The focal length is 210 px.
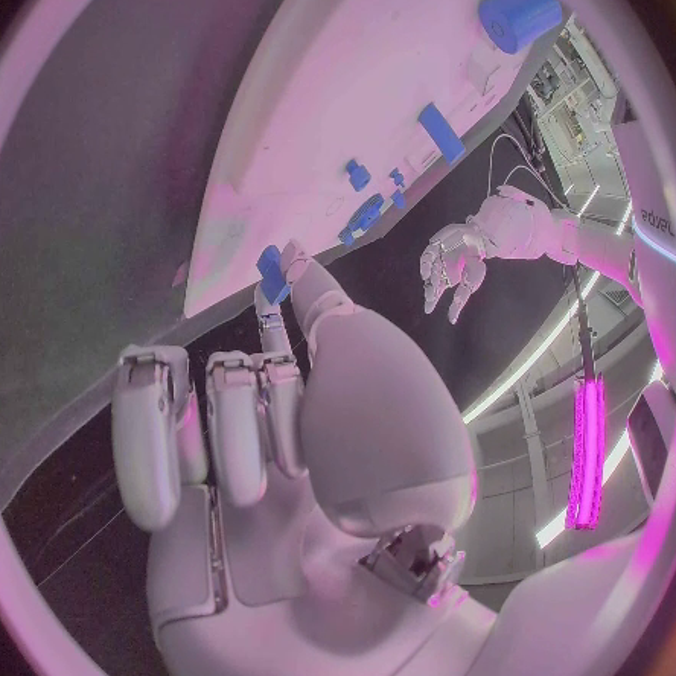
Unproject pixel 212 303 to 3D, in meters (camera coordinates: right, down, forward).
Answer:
(-0.125, -0.027, 0.179)

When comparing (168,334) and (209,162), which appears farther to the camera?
(168,334)

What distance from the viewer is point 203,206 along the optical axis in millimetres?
76

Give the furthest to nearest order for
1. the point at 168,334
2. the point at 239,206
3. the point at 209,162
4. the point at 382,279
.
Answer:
1. the point at 382,279
2. the point at 168,334
3. the point at 239,206
4. the point at 209,162

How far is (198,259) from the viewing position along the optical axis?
0.342 feet

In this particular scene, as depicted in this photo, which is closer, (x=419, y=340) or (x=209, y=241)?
(x=209, y=241)

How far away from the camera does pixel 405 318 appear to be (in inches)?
44.56

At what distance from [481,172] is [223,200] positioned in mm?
987

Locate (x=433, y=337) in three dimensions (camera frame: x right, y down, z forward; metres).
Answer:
(0.560, -0.001, 1.140)

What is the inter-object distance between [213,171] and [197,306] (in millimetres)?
124

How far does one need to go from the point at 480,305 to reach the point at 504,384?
1.530 metres

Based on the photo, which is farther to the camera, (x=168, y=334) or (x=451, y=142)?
(x=168, y=334)

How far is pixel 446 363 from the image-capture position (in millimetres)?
1165

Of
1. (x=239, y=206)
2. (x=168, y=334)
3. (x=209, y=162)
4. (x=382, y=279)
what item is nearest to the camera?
(x=209, y=162)

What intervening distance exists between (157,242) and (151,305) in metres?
0.051

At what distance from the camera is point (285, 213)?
5.68 inches

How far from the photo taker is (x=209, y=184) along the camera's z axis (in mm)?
69

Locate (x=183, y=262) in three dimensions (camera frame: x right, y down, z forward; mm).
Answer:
(-92, -36, 98)

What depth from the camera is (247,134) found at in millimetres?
54

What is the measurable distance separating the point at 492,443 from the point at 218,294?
335.6 centimetres

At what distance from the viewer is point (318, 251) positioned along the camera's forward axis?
12.62 inches

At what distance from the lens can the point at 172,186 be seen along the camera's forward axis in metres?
0.055

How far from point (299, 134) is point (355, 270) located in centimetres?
105.3
